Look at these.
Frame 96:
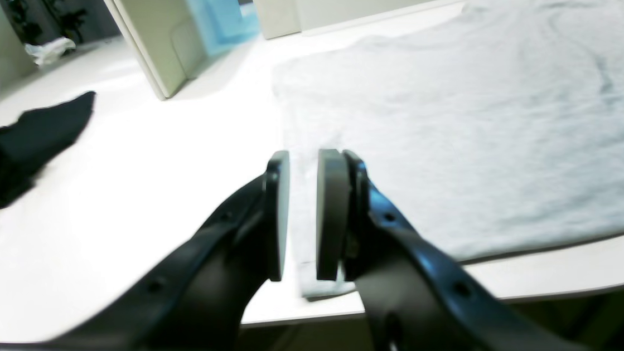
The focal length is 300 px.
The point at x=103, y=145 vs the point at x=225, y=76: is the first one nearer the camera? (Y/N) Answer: Y
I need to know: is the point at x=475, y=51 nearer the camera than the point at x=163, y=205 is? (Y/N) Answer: N
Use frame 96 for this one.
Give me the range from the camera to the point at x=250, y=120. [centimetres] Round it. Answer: It's roughly 44 centimeters from the lens.
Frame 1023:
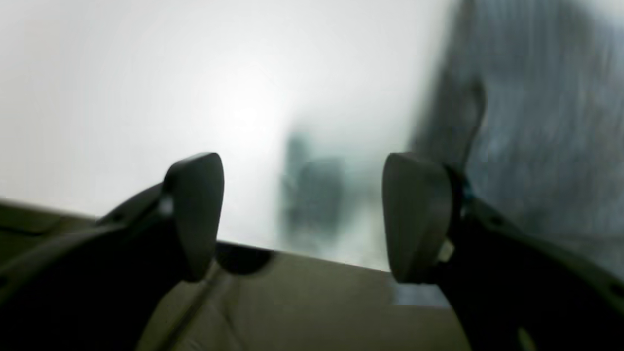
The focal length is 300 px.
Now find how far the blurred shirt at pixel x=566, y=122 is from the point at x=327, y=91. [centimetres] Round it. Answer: My estimate is 14 centimeters.
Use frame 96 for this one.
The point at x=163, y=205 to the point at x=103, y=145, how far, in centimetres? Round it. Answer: That's roughly 24 centimeters.
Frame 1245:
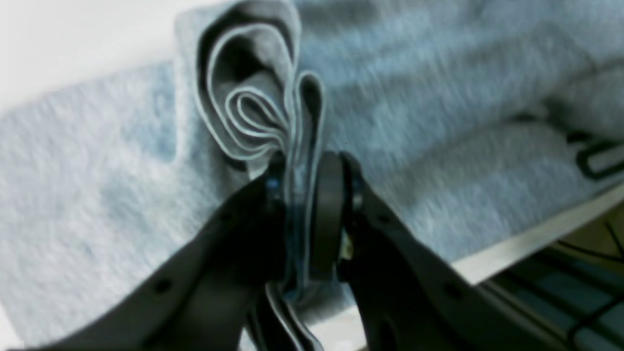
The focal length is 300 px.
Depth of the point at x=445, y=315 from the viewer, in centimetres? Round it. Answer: The camera is 6 centimeters from the point at x=445, y=315.
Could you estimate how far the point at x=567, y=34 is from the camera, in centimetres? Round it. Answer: That's 16 centimeters.
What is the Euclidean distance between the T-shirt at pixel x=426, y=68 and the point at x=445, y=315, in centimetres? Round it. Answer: Estimated: 13 centimeters.
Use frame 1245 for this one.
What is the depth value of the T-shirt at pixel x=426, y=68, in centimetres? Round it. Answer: 15 centimeters or so.
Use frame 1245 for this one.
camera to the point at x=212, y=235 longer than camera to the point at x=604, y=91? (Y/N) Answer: N
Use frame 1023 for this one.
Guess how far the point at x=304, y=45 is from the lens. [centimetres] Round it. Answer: The camera is 18 centimeters from the point at x=304, y=45.
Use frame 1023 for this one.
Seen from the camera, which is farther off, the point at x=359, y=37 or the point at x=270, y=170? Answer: My answer is the point at x=270, y=170.
